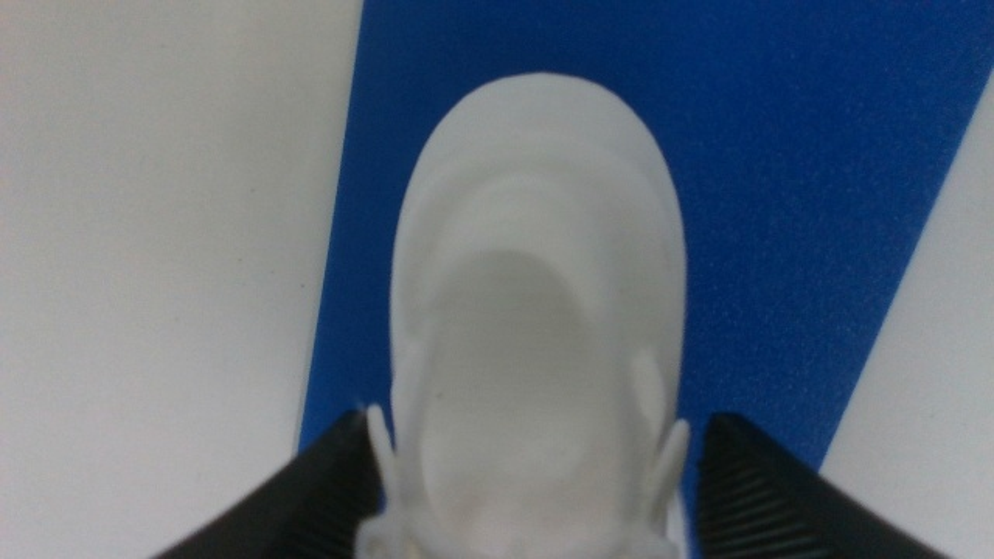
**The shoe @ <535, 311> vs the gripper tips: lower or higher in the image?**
Higher

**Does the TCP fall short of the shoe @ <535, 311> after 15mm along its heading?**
Yes

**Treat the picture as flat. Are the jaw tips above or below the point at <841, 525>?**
Above

